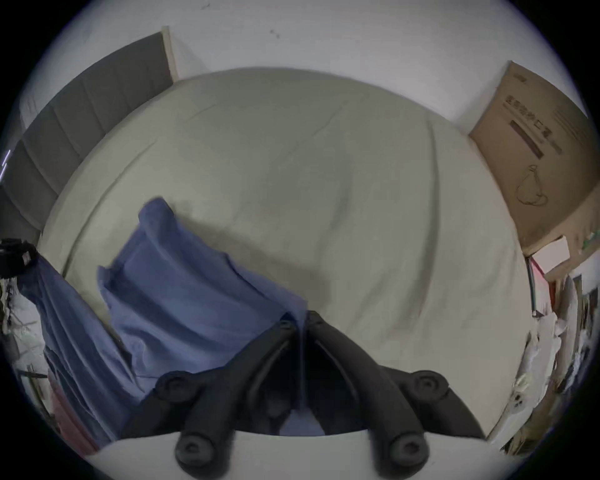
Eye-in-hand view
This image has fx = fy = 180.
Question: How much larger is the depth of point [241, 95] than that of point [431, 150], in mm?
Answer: 44

